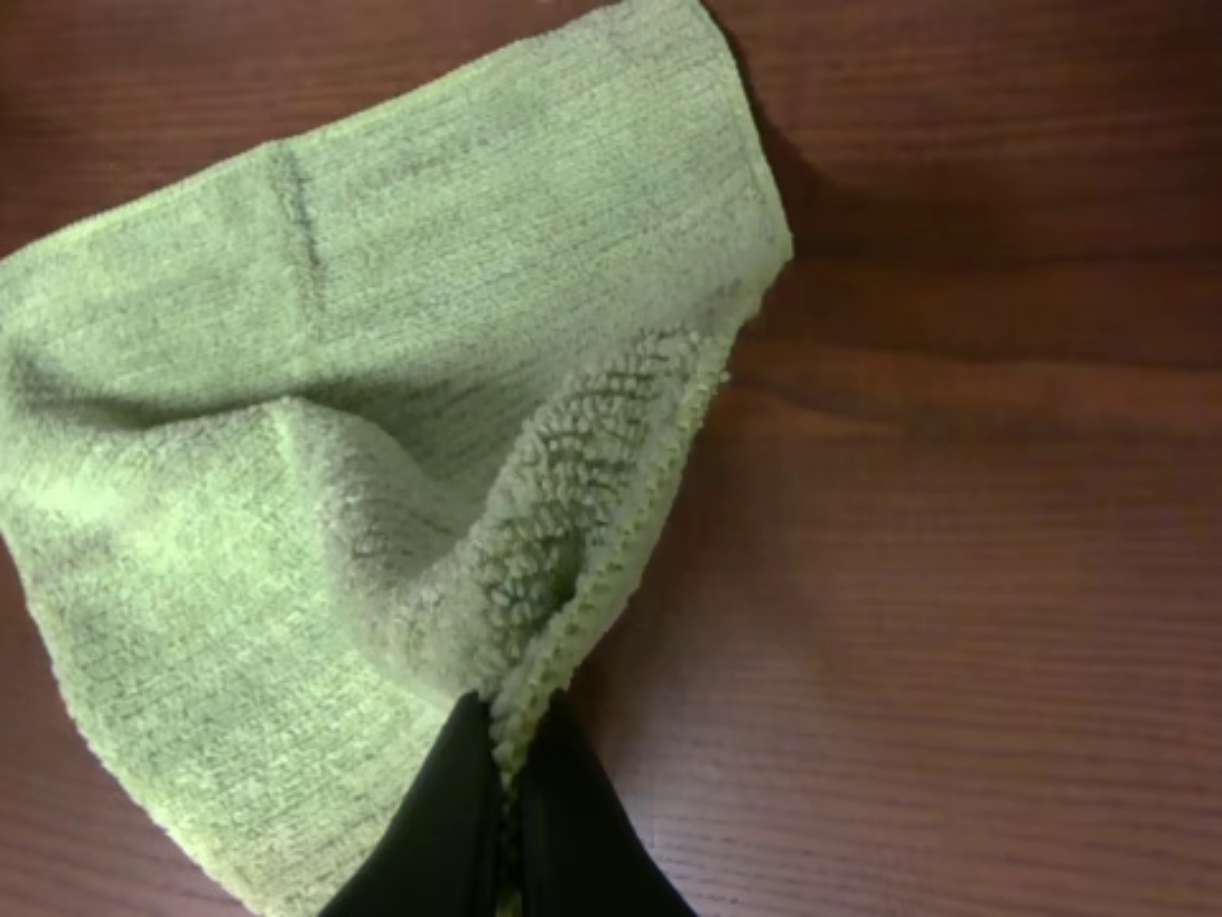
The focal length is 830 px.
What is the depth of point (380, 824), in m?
0.241
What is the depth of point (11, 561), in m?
0.296
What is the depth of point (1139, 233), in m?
0.212
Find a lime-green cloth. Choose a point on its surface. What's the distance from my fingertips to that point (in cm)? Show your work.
Where the fingertips would meet: at (505, 758), depth ≈ 9.5 cm
Lime-green cloth: at (329, 383), depth ≈ 27.0 cm
Forward = object depth − fingertip depth = 27.0 − 9.5 = 17.5 cm
Right of the fingertips ≈ -5.8 cm
Down from the fingertips ≈ -5.8 cm
Total distance = √(forward² + right² + down²) = √(17.5² + (-5.8)² + (-5.8)²) = 19.3 cm
